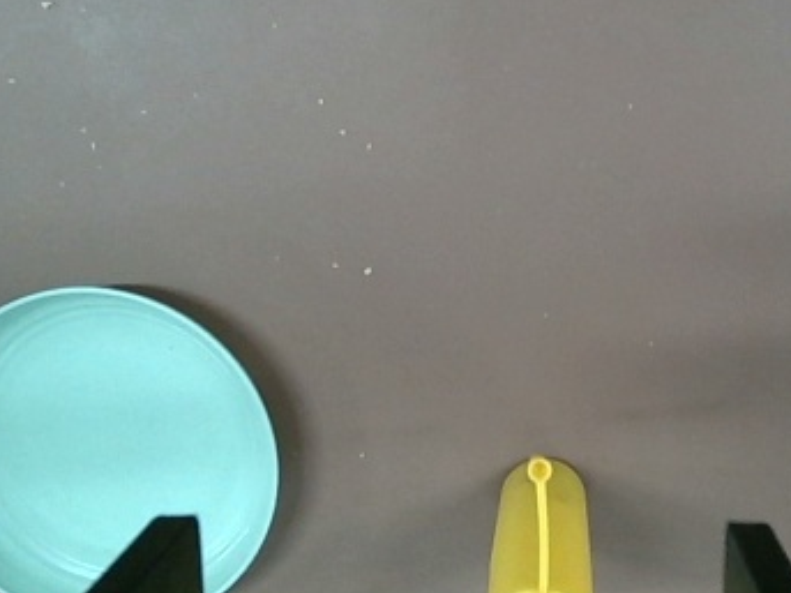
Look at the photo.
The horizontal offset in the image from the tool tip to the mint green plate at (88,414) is 9.3 inches to the left.
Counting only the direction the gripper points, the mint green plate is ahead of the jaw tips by 13.1 inches.
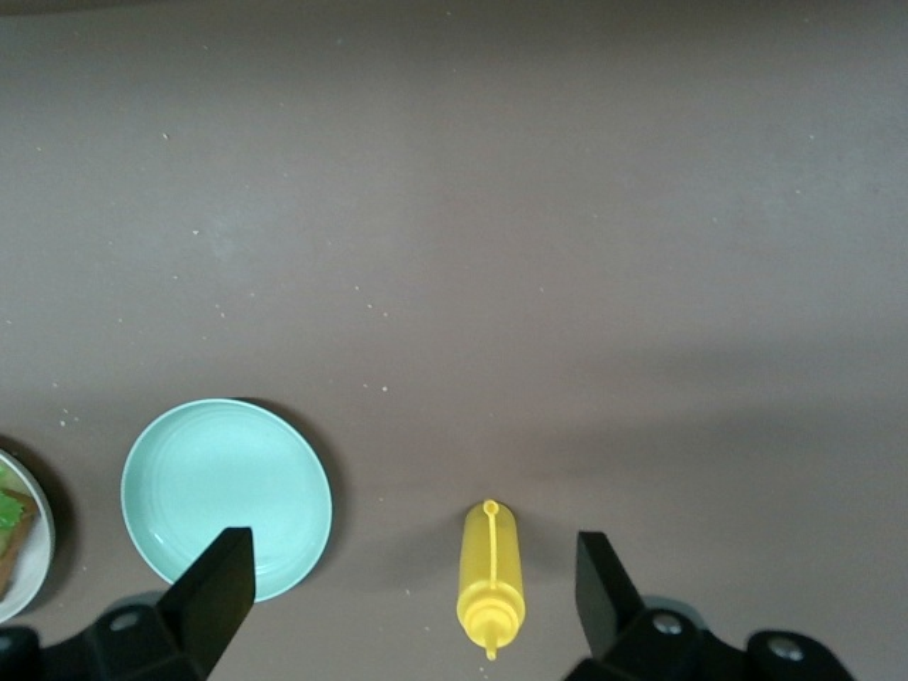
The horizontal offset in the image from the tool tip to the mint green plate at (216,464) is 8.5 inches to the left.
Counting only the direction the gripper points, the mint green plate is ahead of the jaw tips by 13.7 inches.
